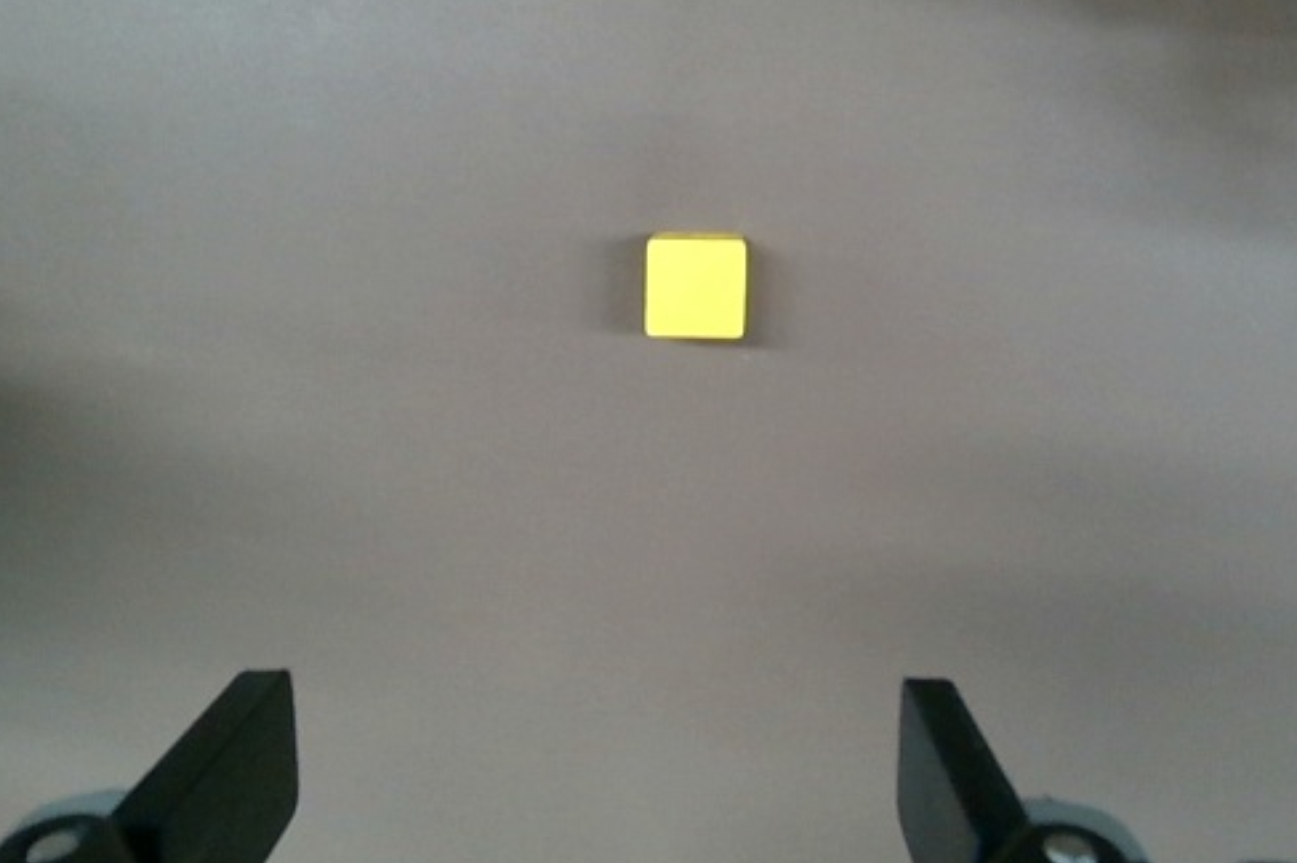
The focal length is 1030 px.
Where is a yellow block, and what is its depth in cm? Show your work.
Pixel: (696, 270)
Edges: (696, 235), (696, 336)
Size in the image = 336 - 235 = 101 px
True size ~ 5.0 cm
Depth = focal length * true size / size in the image = 1030 * 5.0 / 101 = 51.0 cm
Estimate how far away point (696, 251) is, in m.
0.510
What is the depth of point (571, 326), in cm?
56.7
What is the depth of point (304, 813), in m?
0.622
